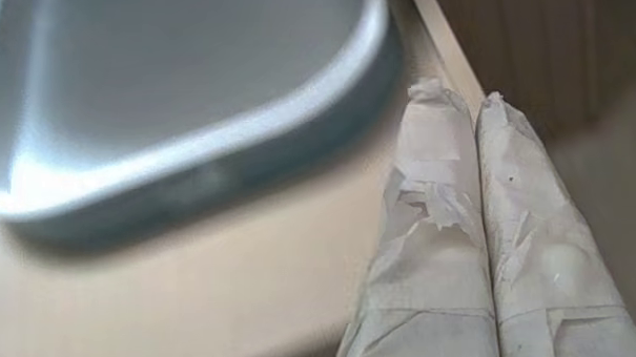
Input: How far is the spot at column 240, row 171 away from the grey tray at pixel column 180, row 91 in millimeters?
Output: 143 millimetres
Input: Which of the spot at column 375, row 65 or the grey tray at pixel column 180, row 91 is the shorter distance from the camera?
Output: the spot at column 375, row 65
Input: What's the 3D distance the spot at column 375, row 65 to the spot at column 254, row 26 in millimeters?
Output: 164 millimetres
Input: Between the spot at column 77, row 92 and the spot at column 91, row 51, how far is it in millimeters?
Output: 48 millimetres
